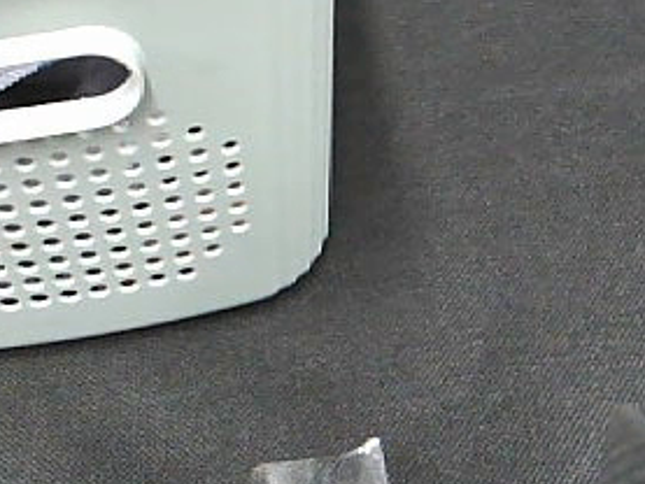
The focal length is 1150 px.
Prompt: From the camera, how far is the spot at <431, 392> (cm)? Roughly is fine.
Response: 41 centimeters.

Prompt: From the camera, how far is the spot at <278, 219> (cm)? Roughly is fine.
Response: 40 centimeters.

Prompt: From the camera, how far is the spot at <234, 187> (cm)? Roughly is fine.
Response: 37 centimeters.

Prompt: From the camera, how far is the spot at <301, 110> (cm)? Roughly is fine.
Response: 36 centimeters.

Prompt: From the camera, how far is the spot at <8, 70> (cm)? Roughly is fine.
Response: 33 centimeters.

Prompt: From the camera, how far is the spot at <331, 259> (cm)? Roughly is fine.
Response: 45 centimeters.

